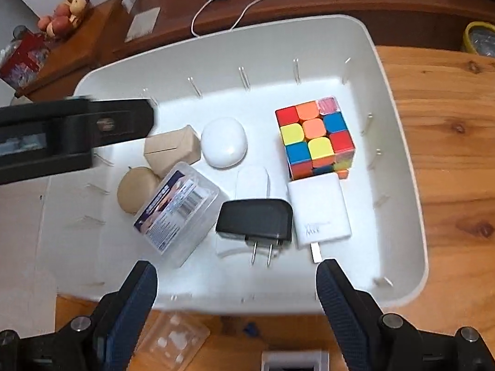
Q: In a horizontally flipped copy of this photo, which side would the gold ball be on compared with the white charger, right or left?
A: right
Q: Moving the white bin near (400, 150) away from the photo's centre by pushing: which side is the pusher on, left or right?
A: left
Q: In a list sorted by increasing x-coordinate, would an object exactly at the image centre come before or after the white bin near (400, 150)?
A: before
Q: Would cropping away the left half of the photo leave the gold ball in it?
A: no
